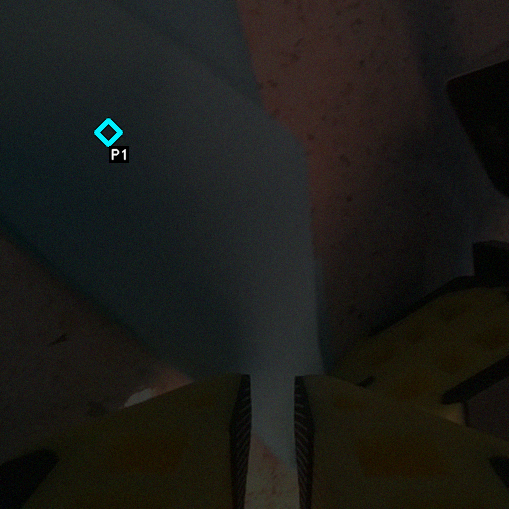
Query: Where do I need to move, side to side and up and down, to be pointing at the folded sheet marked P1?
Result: Slide 27 millimeters left and 46 millimeters up.
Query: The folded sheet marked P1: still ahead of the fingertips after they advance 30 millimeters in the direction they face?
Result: no
